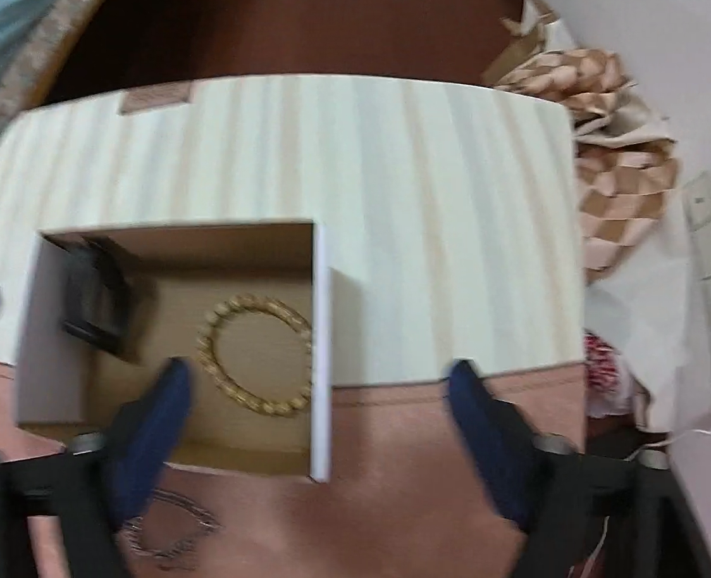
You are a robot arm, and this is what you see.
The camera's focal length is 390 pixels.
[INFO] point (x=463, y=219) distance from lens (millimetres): 263
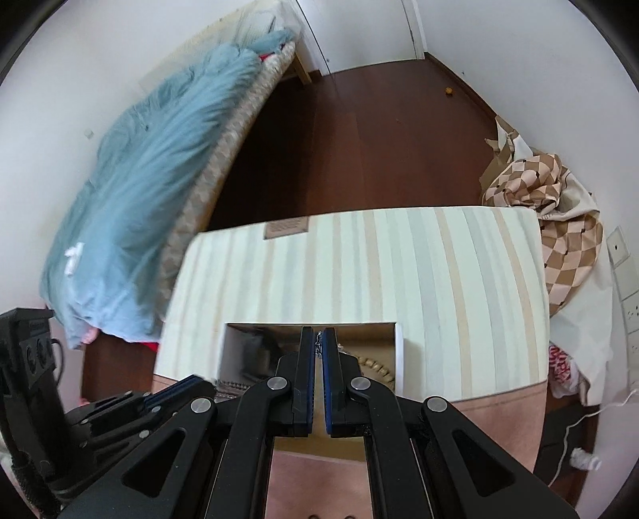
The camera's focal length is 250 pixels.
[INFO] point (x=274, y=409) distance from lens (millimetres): 69
